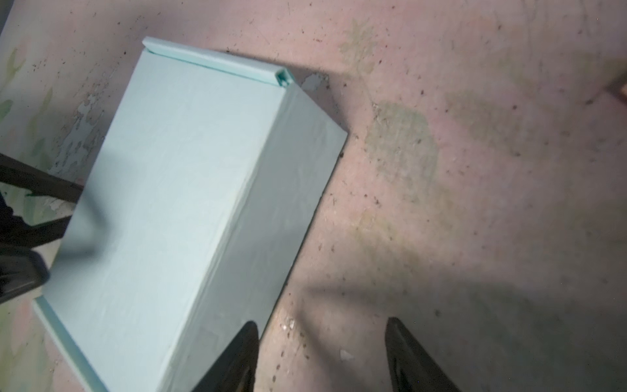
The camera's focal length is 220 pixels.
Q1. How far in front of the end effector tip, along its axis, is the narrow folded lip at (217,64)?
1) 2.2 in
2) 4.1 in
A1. 1)

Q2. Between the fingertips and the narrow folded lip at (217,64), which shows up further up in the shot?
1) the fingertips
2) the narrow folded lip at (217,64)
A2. 2)

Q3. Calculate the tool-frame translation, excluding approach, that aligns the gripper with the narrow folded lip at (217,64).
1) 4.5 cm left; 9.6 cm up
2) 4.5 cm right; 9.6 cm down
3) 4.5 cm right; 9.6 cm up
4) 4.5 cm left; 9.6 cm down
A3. 1)

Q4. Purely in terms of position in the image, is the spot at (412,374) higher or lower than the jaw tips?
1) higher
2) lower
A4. 2)

